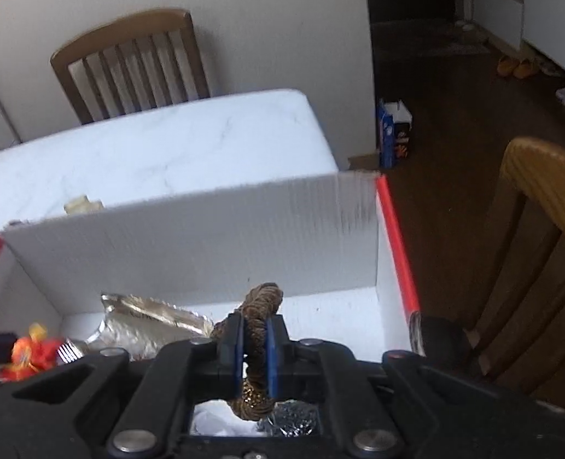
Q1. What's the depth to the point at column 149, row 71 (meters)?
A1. 1.151 m

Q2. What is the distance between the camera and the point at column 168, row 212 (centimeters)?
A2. 25.1 cm

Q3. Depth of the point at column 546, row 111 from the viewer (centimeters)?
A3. 170.2 cm

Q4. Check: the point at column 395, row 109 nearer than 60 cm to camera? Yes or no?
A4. no

